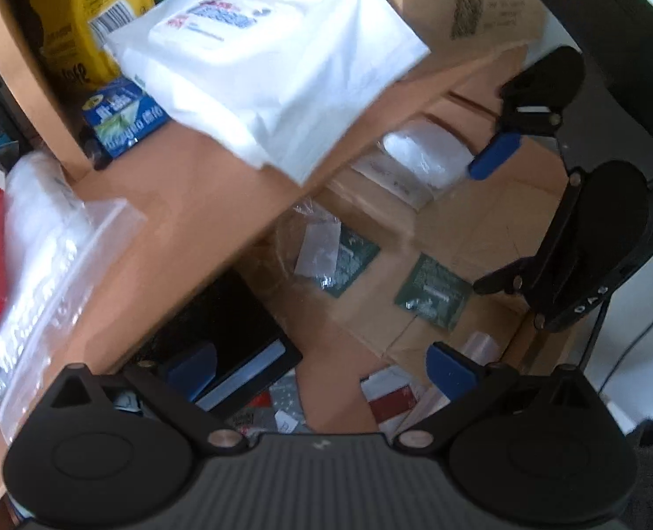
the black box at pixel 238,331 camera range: 30.9 centimetres.
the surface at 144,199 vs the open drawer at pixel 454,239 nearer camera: The surface at 144,199.
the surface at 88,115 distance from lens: 14.7 centimetres.
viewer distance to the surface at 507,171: 35.6 centimetres.
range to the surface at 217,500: 4.1 centimetres.
